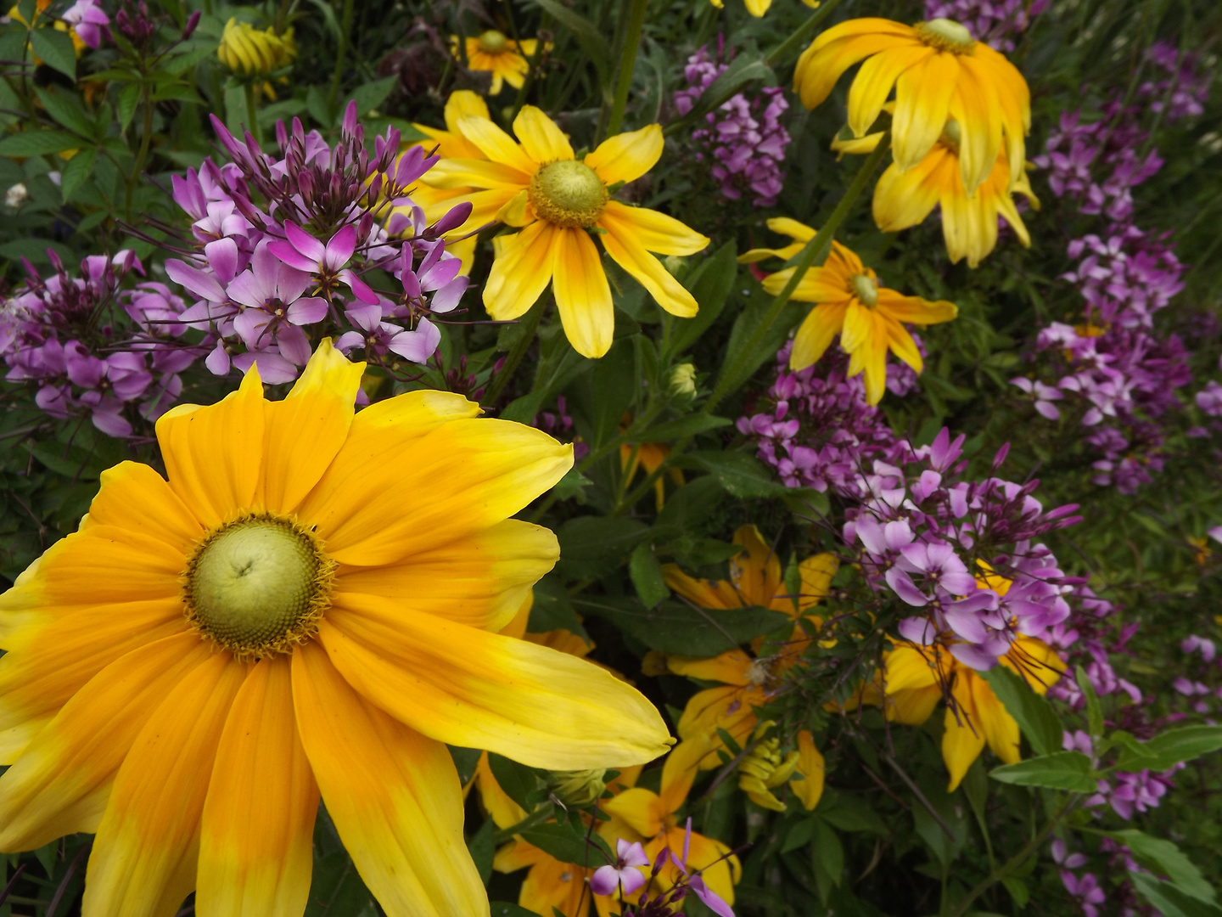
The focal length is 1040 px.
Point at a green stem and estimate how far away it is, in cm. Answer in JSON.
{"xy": [800, 270], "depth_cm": 38.1}
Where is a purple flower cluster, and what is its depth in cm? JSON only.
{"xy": [313, 252], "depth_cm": 26.3}
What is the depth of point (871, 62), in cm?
37.0
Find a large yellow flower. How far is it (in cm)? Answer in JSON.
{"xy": [567, 222], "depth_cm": 33.3}
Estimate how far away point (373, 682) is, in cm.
23.3
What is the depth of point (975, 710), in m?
0.40
